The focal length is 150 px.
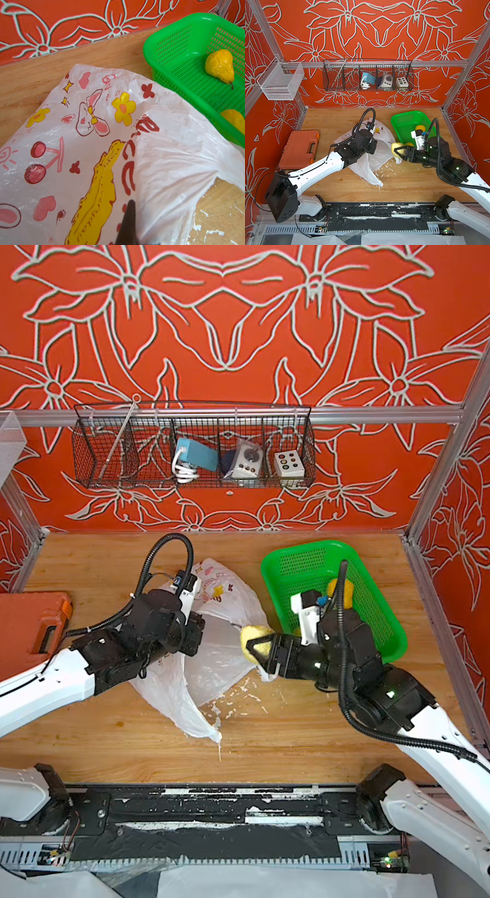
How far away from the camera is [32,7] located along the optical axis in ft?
1.220

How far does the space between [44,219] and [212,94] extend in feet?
1.379

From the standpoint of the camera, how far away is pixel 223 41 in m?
0.380

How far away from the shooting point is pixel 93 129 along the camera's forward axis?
239mm

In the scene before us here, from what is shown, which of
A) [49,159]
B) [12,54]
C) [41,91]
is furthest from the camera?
[12,54]

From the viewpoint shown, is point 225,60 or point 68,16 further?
point 68,16

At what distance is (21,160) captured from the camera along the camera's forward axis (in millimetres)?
241

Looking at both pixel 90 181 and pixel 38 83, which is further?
pixel 38 83

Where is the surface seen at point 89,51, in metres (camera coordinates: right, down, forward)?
(-0.094, -0.197, 0.454)

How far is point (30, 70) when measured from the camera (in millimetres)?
423

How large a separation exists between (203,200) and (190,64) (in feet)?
1.118

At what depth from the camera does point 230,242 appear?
0.231 m

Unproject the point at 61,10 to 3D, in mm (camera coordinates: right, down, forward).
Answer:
(-152, -267, 398)

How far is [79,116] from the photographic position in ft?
0.847

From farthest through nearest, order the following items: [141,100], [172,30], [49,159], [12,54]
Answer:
[12,54] > [172,30] > [49,159] > [141,100]

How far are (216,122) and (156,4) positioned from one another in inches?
17.03

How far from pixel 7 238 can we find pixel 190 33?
52.1cm

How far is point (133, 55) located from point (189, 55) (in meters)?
0.172

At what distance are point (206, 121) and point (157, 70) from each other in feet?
0.626

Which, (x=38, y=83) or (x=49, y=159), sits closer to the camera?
(x=49, y=159)

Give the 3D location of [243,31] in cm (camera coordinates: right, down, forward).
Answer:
(30.1, -21.2, 34.1)

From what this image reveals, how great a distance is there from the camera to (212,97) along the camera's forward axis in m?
0.366

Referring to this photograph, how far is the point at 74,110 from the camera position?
0.874 feet
